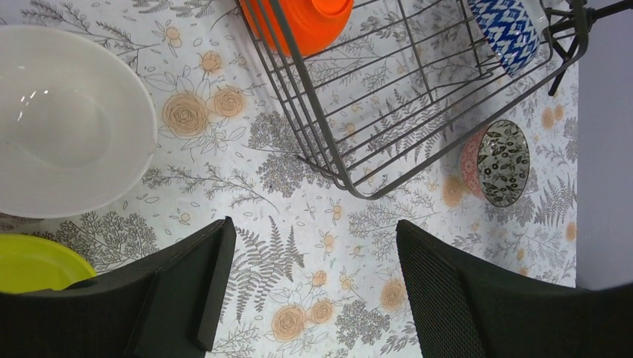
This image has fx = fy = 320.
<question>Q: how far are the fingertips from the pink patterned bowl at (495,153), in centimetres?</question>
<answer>42.3</answer>
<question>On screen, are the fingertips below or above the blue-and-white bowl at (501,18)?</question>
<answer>below</answer>
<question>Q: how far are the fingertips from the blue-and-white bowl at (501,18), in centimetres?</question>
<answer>35.1</answer>
